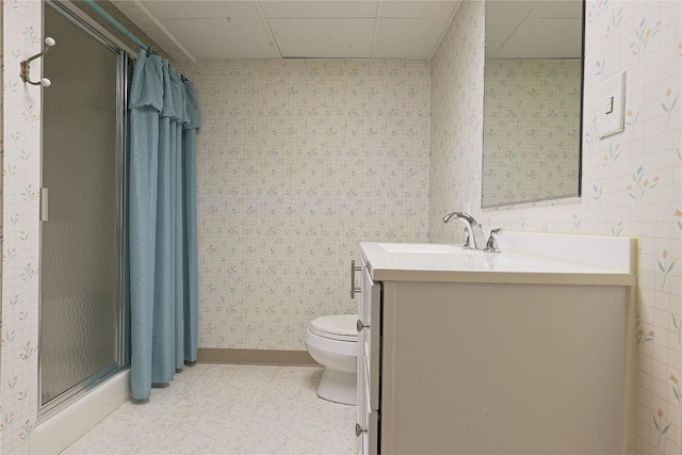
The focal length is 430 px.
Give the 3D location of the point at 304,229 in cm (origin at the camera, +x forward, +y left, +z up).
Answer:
(298, 25, -1)

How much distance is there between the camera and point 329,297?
117 inches

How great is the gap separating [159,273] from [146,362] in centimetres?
50

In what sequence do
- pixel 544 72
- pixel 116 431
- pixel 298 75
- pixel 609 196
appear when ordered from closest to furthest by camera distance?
pixel 609 196 < pixel 544 72 < pixel 116 431 < pixel 298 75

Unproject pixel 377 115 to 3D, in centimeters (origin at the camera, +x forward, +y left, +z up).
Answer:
(295, -25, 76)

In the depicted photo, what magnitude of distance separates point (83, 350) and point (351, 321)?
1.39 metres

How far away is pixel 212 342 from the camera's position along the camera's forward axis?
299 centimetres

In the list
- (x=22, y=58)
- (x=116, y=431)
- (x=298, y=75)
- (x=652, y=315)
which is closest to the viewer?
(x=652, y=315)

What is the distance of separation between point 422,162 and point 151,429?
2.21 metres

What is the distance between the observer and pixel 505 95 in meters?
1.52

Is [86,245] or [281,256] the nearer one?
[86,245]

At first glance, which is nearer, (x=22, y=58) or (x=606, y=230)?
(x=606, y=230)

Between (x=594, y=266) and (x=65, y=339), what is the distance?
6.72 feet

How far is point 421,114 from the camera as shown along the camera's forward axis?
2945 mm

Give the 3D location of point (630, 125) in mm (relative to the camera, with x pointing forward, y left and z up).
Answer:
(852, -569, 201)

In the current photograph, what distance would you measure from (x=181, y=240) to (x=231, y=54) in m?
1.27

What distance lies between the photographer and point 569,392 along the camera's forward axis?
2.56 feet

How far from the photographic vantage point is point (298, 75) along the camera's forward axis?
116 inches

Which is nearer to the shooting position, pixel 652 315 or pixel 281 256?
pixel 652 315

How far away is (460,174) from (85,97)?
1833 mm

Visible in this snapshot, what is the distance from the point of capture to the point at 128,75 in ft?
7.88

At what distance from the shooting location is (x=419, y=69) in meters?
2.94

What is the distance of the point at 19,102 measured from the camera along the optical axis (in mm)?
1547
